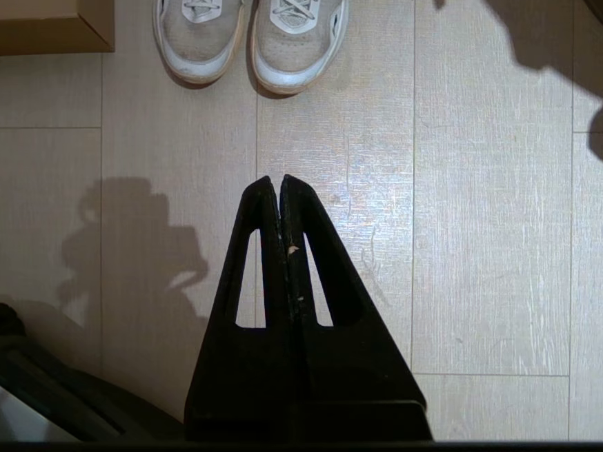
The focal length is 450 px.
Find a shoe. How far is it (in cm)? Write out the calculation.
Position in the image: (301, 18)
Endpoints: (254, 25), (346, 25)
Span in the image = 346 - 254 = 92 px
Real span ~ 11.3 cm
Distance = focal length * real span / span in the image = 450 * 11.3 / 92 = 55.3 cm
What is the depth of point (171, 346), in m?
0.59
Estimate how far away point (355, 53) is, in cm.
57.4
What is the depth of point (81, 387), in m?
0.41
